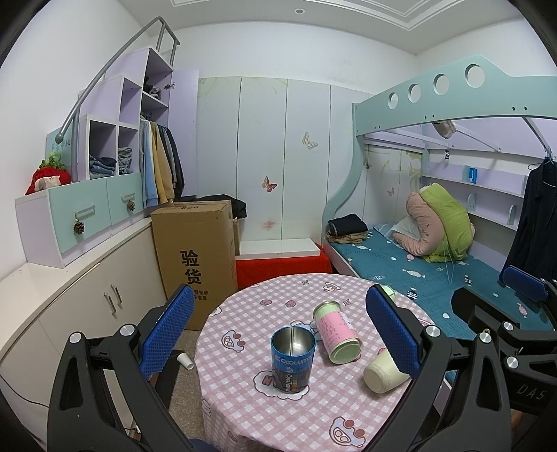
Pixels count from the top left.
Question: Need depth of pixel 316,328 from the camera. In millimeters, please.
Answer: 451 millimeters

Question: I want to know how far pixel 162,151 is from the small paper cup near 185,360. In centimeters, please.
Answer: 131.3 centimeters

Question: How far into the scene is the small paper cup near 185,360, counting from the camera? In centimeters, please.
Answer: 97.9 centimeters

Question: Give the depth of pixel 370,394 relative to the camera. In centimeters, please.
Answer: 25.9 centimeters

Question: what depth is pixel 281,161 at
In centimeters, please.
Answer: 178.0 centimeters

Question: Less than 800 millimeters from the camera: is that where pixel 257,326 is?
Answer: Yes

